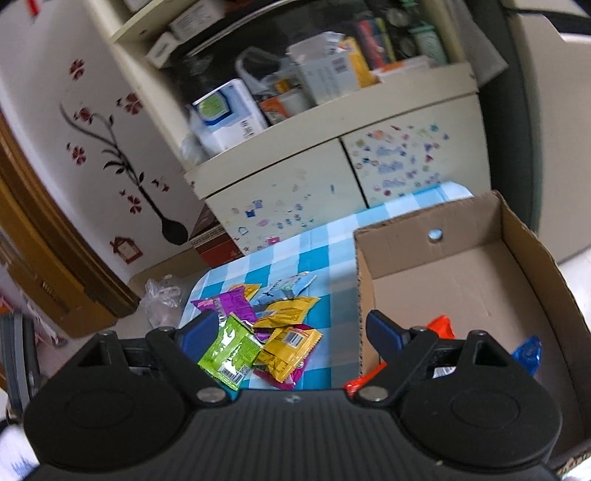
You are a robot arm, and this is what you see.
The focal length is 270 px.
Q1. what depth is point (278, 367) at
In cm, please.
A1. 26.8 centimeters

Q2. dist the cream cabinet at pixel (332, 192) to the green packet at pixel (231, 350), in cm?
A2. 30.4 centimeters

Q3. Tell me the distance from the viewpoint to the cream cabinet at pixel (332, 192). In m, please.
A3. 0.468 meters

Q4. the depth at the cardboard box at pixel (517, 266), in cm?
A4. 23.6 centimeters

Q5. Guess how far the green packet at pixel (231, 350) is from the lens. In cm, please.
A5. 33.2 centimeters

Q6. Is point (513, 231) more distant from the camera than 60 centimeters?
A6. No

